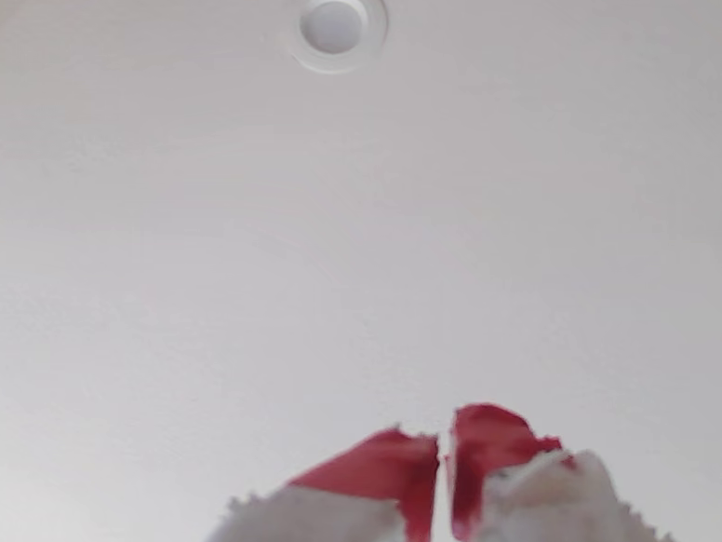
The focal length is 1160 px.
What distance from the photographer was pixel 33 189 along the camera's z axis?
1448 mm

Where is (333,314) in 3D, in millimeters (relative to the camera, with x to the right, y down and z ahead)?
(-33, 53, 1414)

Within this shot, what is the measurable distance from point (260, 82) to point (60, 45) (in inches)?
10.98

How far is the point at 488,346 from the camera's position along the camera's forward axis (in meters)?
1.403

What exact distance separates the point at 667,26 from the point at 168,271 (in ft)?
2.368

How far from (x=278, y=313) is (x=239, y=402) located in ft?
0.397

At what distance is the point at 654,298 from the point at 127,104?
2.347 feet

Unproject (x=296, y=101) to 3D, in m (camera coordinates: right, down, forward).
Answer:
(-0.082, -0.215, 1.449)

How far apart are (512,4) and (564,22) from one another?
0.237 ft

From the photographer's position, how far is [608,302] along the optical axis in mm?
1405

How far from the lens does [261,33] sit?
146.2cm

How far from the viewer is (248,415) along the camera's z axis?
4.601ft

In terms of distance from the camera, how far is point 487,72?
1.447 m

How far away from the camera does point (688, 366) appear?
1392 mm

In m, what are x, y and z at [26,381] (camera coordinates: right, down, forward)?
(-0.427, 0.145, 1.417)

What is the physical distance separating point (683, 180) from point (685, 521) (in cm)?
43.6

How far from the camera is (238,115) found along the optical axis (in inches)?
57.06

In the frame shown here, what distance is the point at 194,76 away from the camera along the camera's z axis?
1458 mm
